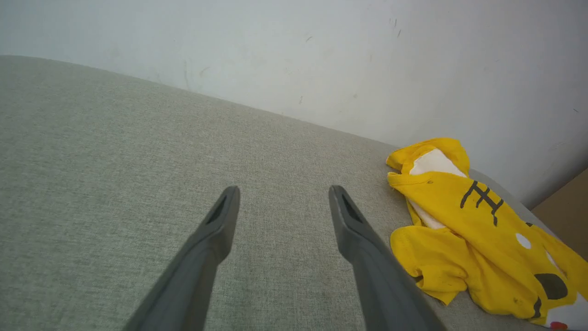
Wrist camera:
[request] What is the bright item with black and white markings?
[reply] A crumpled yellow cloth item
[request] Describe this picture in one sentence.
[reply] Two dark gripper fingers point over a grey-green fabric surface by a pale wall, with a crumpled yellow cloth item with a cartoon face on the right.
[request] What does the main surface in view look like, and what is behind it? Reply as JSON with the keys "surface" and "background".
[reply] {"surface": "grey-green fabric", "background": "pale wall"}
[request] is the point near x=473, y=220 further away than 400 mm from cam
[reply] no
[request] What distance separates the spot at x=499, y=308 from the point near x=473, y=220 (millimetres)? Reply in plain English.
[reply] Just about 79 mm.
